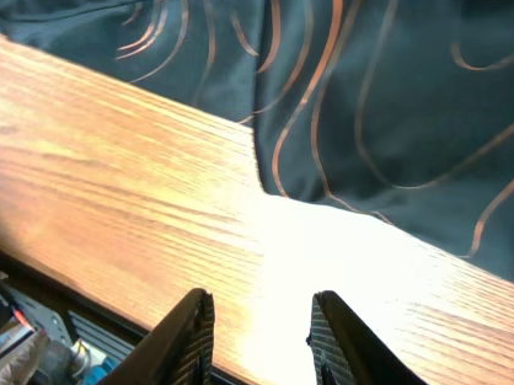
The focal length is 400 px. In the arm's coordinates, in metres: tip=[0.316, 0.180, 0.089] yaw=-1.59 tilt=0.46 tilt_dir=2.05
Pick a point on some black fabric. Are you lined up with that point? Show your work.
Black fabric: pixel (434, 71)
Spot straight below the gripper: (345, 140)
Error right in the image ≈ 0.024 m
Error up in the image ≈ 0.031 m
Image right, in the arm's axes = (cos(yaw), sin(yaw)) = (cos(-1.59), sin(-1.59)) = (-0.019, -1.000)
Image up, in the arm's axes = (-sin(yaw), cos(yaw)) = (1.000, -0.019)
Move = error right × image right + error up × image up = 0.024 × (-0.019, -1.000) + 0.031 × (1.000, -0.019) = (0.031, -0.025) m
New position = tip + move = (0.316, 0.180) + (0.031, -0.025) = (0.347, 0.155) m
Distance to move = √(0.031² + (-0.025)²) = 0.040 m
Lined up (within 0.02 m)? 0.040 ≥ 0.02, so no
